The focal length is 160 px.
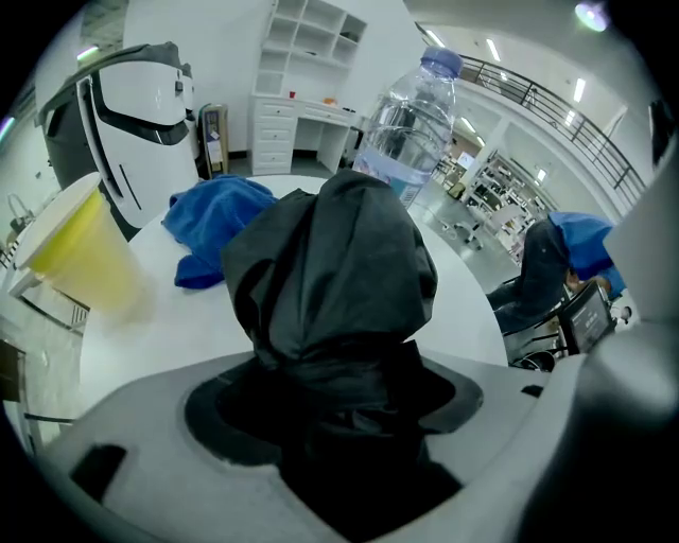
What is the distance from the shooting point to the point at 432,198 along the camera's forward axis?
2.456m

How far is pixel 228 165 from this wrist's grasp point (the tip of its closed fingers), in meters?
2.096

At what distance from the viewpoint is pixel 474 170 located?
272.8 cm

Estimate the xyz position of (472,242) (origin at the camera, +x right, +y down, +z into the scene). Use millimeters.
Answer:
(2002, -413, 1982)

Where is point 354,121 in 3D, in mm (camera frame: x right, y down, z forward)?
(214, -2068, 1745)

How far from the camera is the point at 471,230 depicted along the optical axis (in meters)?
2.021

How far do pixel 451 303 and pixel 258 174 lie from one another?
1823mm

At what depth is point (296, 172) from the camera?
1605 mm

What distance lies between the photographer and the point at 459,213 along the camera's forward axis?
252.8 cm

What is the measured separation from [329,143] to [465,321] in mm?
2293

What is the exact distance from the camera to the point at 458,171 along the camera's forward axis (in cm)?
317.2

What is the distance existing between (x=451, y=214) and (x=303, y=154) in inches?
98.71

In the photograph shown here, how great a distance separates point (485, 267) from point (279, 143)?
280.9 cm

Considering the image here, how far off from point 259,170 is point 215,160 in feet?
1.449

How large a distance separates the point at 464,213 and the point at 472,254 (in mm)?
1430

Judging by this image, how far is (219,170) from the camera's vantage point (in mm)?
1037

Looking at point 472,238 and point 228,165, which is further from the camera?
point 472,238

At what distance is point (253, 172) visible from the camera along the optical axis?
4.330 feet

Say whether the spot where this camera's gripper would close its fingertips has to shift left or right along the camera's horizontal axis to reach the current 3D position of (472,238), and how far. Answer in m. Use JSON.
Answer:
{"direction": "right", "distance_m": 2.083}

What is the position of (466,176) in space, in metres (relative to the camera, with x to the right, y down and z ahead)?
(3.095, -2.281, 2.968)

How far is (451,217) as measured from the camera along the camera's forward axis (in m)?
2.234
